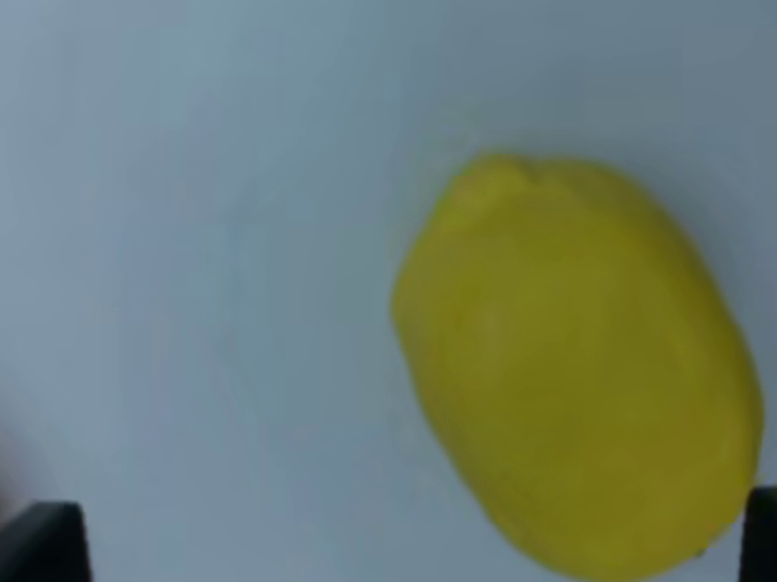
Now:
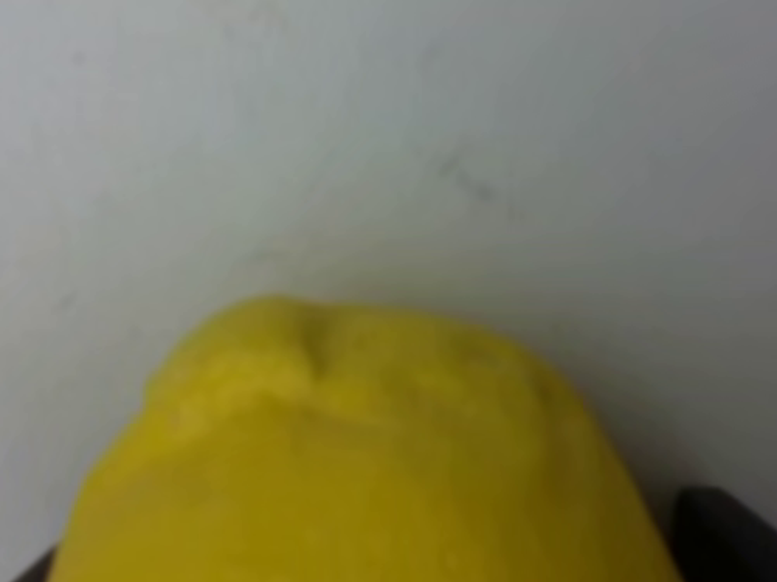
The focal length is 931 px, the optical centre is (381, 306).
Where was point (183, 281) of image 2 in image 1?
[372, 168]
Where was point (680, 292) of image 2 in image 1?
[643, 161]
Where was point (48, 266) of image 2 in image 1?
[299, 162]
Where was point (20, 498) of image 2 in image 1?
[277, 302]
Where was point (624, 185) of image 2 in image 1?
[610, 101]
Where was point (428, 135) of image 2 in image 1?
[505, 78]
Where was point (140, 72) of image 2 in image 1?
[353, 51]
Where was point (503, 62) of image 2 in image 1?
[544, 37]
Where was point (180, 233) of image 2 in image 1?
[371, 140]
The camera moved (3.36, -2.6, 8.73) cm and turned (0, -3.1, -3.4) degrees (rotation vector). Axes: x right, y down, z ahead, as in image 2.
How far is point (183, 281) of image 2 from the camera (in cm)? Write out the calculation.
Same point in image 1: (372, 168)
Lens distortion: small
With the camera's turn undone = (372, 168) rotated by (0, 3.1, 3.4) degrees = (431, 169)
Parallax in x = 431 - 183 = 248 px
Pixels from centre = 431 - 381 = 50 px
Depth = (focal length * move right - pixels from centre * move ahead) / parallax = (931 * 3.36 - 50 * 8.73) / 248 = (3128.16 - 436.5) / 248 = 2691.66 / 248 = 10.9 cm
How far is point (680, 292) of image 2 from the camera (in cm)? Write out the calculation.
Same point in image 1: (643, 161)
Lens distortion: small
With the camera's turn undone = (643, 161) rotated by (0, 3.1, 3.4) degrees = (707, 176)
Parallax in y = 176 - 292 = -116 px
Pixels from centre = 176 - 306 = -130 px
Depth = (focal length * move down - pixels from centre * move ahead) / parallax = (931 * (-2.6) - (-130) * 8.73) / (-116) = (-2420.6 - (-1134.9)) / (-116) = -1285.7 / (-116) = 11.1 cm
